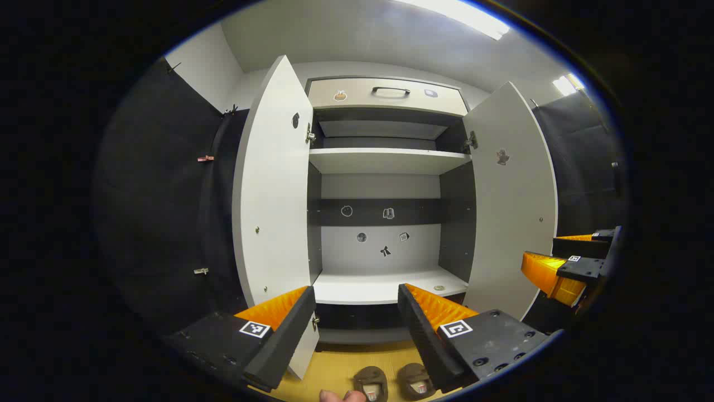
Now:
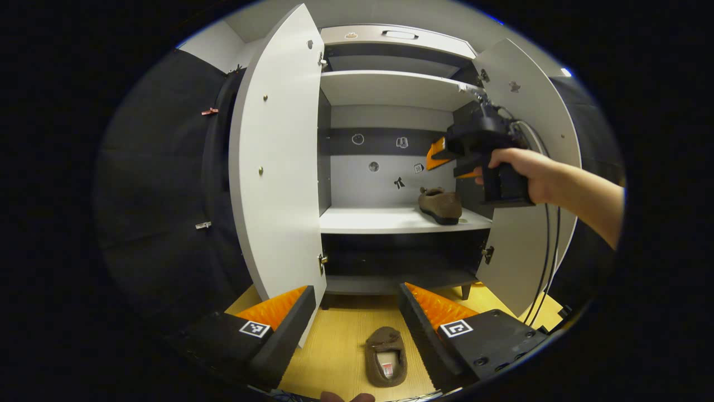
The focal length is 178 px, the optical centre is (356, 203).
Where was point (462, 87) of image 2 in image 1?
[448, 157]
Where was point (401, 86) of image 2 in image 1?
[387, 163]
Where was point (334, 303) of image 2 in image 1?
[327, 348]
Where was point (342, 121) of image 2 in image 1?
[331, 192]
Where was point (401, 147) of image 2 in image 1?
[388, 218]
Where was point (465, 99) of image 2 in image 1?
[452, 164]
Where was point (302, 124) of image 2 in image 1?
[291, 224]
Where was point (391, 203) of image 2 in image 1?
[377, 271]
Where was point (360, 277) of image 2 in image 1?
[349, 334]
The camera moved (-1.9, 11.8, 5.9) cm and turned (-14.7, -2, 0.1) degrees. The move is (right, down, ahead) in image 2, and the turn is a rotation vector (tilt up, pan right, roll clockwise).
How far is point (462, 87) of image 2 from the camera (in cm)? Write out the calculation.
Same point in image 1: (448, 157)
Lens distortion: too large to triangulate
Estimated depth ≈ 32.7 cm
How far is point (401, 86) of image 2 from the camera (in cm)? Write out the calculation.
Same point in image 1: (387, 163)
Lens distortion: too large to triangulate
Estimated depth ≈ 39.6 cm
